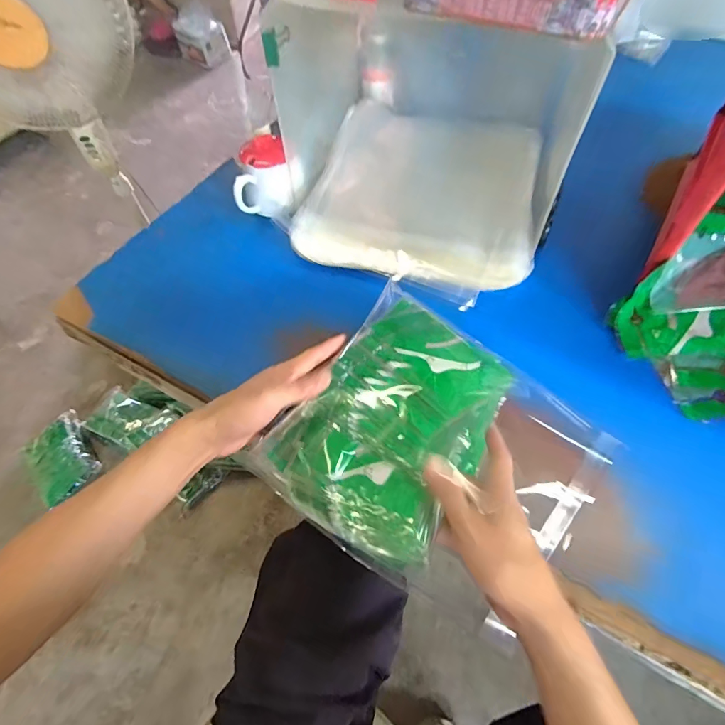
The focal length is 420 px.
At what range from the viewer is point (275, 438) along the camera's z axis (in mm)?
422

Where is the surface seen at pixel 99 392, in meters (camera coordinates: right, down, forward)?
(-0.839, 0.097, 1.338)

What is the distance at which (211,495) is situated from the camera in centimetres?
116.5

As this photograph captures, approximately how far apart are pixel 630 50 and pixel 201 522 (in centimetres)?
151.4

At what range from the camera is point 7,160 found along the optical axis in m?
1.930

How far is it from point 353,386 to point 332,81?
1.818 feet

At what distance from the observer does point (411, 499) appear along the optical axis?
356 millimetres

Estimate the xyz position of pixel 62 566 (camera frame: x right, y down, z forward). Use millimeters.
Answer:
(-234, 160, 328)

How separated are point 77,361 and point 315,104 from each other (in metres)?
1.181

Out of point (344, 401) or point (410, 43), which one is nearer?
point (344, 401)

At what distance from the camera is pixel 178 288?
0.593m

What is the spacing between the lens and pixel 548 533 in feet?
1.326

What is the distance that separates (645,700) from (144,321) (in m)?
1.266

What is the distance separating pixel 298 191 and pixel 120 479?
46.6 cm

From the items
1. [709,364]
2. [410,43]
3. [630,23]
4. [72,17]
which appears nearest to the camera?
[709,364]

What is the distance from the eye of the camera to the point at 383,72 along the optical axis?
72.2 centimetres

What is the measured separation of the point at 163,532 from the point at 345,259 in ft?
3.039

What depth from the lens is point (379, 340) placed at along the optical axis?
44.6 centimetres

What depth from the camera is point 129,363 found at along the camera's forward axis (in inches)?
21.96

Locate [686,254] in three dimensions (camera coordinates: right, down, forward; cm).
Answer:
(41.2, -13.7, 53.1)

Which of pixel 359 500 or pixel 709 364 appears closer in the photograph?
pixel 359 500

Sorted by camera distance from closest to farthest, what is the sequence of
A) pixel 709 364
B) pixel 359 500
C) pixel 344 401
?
pixel 359 500 < pixel 344 401 < pixel 709 364

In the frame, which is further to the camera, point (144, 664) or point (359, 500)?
point (144, 664)
